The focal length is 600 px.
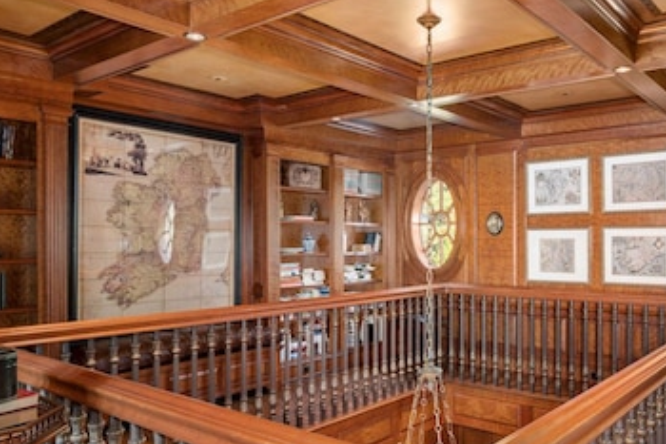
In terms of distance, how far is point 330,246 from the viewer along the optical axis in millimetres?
7328

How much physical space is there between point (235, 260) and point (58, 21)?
2.91 meters

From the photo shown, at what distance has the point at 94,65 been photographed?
469cm

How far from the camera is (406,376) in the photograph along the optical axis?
5187 mm

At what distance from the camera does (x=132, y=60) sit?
172 inches

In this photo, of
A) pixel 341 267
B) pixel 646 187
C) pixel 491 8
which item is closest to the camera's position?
pixel 491 8

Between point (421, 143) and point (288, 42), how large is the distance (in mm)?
3972

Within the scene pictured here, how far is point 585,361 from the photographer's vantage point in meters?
4.81

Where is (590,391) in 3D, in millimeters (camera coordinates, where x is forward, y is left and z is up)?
(1625, -735, -483)

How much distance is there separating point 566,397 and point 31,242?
4537mm

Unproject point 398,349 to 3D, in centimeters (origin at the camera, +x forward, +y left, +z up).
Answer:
(516, -58, -111)

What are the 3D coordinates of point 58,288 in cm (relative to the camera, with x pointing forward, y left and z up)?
(505, 212, -53)

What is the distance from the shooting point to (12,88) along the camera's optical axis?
4.89 metres

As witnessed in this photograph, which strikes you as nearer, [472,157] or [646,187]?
[646,187]

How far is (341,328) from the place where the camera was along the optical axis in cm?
467

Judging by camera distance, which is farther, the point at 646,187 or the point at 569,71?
the point at 646,187

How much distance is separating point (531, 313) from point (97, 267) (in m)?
3.72

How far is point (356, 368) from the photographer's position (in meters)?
4.78

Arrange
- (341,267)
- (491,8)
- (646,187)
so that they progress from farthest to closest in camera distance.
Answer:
(341,267), (646,187), (491,8)

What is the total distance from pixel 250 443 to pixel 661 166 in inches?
229

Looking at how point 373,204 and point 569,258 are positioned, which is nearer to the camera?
point 569,258

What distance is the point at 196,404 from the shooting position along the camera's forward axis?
5.28 ft

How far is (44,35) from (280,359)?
2.90 m
